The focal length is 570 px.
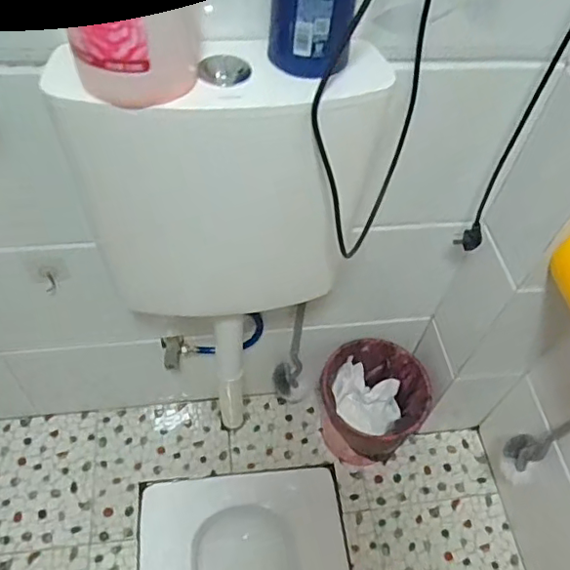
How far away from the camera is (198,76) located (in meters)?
0.59

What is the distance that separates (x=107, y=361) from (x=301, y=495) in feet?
1.73

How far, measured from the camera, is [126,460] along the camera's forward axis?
125.9 cm

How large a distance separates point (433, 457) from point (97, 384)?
2.600ft

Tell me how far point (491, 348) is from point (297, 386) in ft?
1.37

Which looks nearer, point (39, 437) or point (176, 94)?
point (176, 94)

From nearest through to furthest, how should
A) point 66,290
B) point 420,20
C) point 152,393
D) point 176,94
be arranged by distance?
point 176,94
point 420,20
point 66,290
point 152,393

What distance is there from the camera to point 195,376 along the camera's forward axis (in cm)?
134.2

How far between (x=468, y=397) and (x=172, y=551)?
0.73m

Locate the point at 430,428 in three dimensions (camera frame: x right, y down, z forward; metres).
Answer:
(0.344, 0.340, 1.339)

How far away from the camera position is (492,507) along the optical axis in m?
1.25

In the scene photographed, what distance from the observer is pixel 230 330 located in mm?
982

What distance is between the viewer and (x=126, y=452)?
1.27 metres

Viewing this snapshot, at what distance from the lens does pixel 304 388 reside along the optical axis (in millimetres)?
1283

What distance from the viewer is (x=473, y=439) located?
1.33 meters

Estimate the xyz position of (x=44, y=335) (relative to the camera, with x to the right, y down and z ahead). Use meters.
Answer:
(-0.440, 0.092, 1.038)

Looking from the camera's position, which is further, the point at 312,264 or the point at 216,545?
the point at 216,545

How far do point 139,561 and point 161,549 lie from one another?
4.9 centimetres

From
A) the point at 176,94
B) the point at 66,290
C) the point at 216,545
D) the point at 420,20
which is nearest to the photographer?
the point at 176,94

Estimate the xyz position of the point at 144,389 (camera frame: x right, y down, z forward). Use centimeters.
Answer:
(-33.0, 24.7, 133.7)

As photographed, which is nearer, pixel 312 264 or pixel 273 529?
pixel 312 264

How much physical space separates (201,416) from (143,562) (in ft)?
1.07

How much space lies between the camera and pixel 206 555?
1.19 metres
